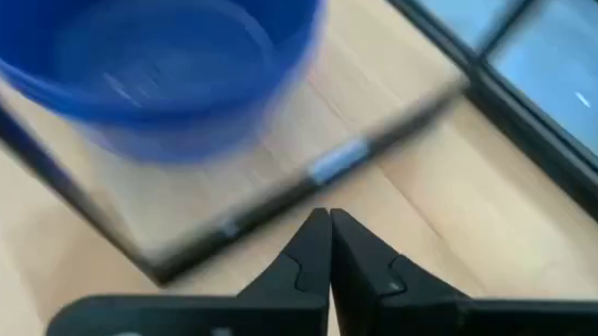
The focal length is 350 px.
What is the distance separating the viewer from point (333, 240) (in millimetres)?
88

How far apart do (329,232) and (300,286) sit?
2.7 centimetres

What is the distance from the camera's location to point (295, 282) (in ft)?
0.213

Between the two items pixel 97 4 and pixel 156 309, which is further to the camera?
pixel 97 4

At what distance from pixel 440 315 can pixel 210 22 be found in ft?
0.744

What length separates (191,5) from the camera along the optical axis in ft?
0.753

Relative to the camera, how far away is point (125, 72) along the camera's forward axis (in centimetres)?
21.1

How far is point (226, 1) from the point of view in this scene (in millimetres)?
232

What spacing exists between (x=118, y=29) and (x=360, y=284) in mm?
222

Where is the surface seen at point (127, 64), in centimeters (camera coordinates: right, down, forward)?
(-10.3, -6.2, 21.3)

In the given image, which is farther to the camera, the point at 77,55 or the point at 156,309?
the point at 77,55

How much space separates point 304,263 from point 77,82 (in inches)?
7.59

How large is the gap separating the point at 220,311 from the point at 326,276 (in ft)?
0.111

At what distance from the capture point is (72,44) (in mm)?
210

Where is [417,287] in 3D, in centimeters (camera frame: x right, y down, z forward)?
(2.1, 2.1, 6.4)

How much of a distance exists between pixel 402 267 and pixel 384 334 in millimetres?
15

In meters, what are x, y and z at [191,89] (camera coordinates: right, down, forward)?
(-0.062, -0.046, 0.208)

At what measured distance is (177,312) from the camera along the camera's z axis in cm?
3.6

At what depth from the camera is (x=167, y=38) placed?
0.733 ft

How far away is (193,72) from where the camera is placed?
0.214 metres
